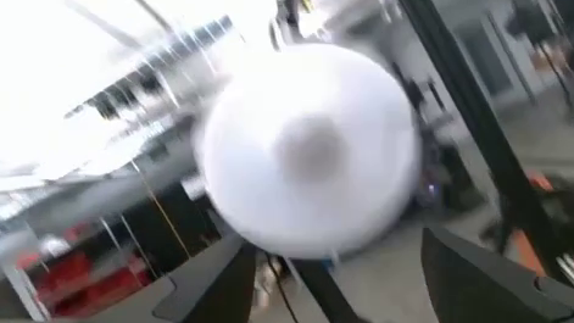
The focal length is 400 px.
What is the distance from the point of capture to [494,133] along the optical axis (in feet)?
2.04

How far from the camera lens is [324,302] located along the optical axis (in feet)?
2.18

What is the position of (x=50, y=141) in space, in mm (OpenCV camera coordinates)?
(-2473, -201, 4235)

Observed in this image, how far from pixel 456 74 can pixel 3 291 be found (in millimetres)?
5464

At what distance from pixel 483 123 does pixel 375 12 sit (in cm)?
417.1

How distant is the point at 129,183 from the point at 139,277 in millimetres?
1135

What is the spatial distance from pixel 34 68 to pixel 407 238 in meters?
3.76

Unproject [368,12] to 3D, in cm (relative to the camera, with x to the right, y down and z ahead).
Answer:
(90.4, -163.5, 436.4)

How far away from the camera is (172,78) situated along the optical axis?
13.748 feet

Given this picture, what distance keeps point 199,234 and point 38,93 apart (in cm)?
218.7

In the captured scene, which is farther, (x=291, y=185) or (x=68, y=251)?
(x=68, y=251)

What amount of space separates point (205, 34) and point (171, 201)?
2015 mm

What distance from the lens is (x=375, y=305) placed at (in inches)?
118.00

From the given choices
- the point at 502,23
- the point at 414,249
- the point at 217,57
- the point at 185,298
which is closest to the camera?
the point at 185,298

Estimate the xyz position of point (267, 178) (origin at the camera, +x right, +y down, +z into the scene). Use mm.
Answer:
(-4, 4, 84)

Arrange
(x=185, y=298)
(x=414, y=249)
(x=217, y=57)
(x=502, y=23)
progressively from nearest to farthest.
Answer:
(x=185, y=298)
(x=414, y=249)
(x=217, y=57)
(x=502, y=23)

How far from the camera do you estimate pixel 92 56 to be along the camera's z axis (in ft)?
11.83

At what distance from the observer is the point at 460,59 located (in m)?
0.63

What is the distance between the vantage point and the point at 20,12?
2978 millimetres

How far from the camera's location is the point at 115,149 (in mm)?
4765

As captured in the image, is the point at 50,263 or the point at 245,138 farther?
the point at 50,263

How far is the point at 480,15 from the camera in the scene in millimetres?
4723

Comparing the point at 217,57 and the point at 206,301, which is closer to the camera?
the point at 206,301
